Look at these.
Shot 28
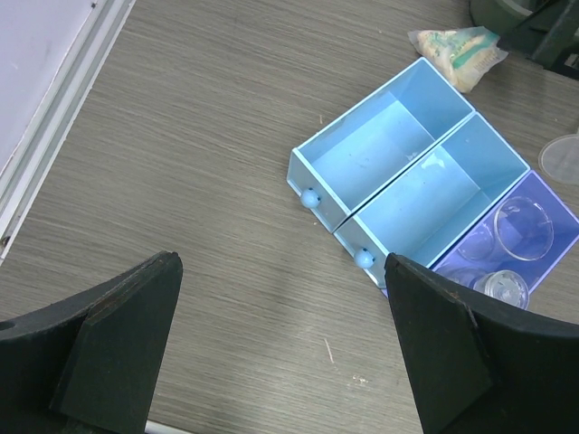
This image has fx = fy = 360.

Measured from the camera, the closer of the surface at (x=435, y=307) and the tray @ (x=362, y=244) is the surface at (x=435, y=307).
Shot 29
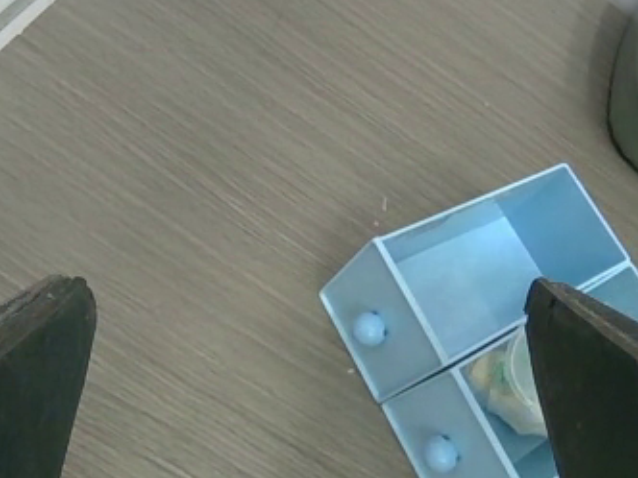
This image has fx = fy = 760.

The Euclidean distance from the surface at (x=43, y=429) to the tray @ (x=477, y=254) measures 16 inches.
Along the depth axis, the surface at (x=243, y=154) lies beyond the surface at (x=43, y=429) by 13 inches.
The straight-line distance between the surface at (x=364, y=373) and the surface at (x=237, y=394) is 3 inches.
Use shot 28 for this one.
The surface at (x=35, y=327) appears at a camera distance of 3 inches.
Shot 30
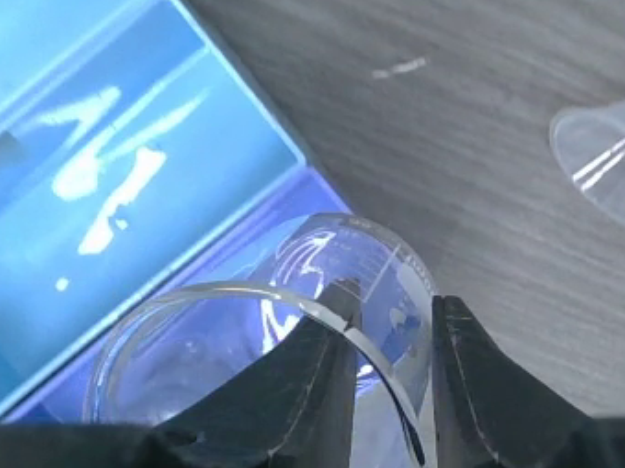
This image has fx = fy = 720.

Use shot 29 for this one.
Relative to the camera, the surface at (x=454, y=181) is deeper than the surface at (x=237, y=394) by 5 inches.
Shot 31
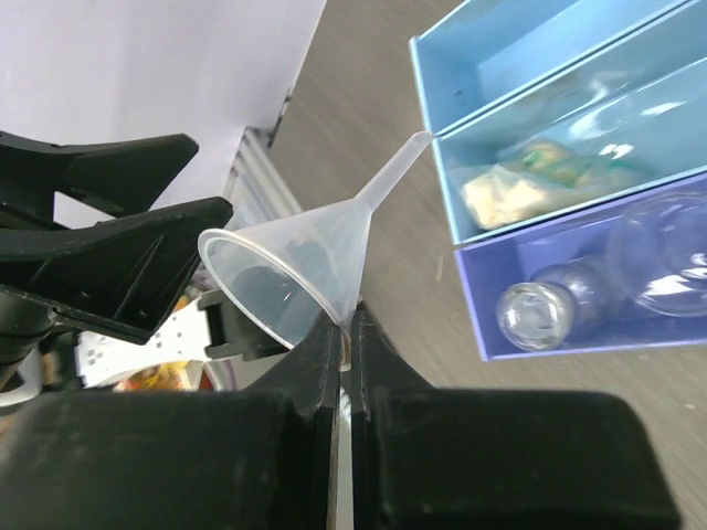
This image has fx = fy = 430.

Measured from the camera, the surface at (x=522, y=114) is 11 inches away.
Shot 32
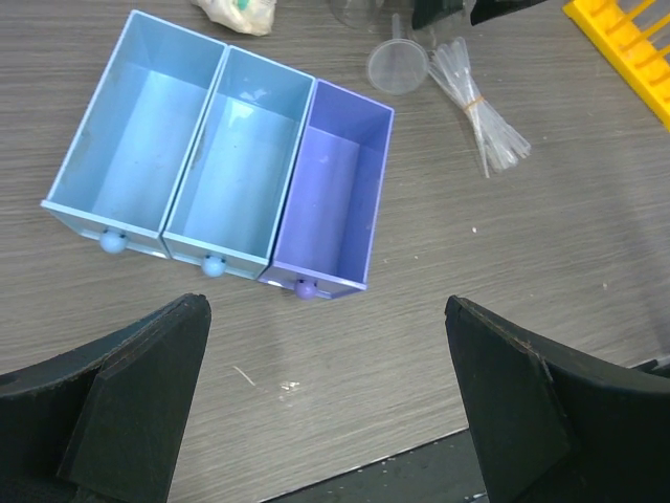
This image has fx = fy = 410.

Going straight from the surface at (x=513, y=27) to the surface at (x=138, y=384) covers 24 inches.
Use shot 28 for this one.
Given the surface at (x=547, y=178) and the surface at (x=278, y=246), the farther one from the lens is the surface at (x=547, y=178).
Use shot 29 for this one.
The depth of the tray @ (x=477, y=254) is 20 inches.
